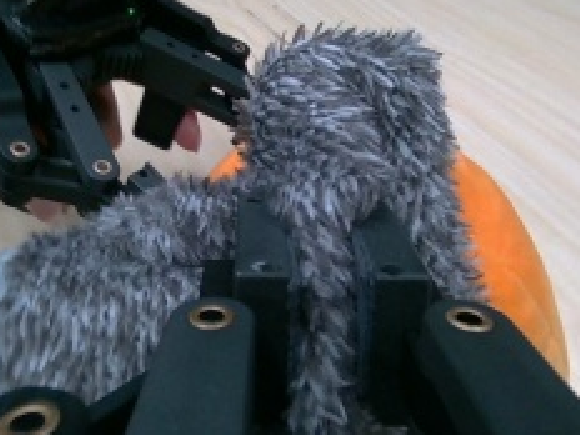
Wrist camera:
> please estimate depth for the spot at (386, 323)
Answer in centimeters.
8 cm
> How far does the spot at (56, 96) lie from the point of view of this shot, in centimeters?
16 cm
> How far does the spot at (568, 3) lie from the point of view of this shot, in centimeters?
48 cm
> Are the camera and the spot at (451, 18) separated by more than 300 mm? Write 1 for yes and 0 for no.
1
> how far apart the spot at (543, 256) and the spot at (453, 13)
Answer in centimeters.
26 cm
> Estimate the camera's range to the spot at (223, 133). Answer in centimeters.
35 cm
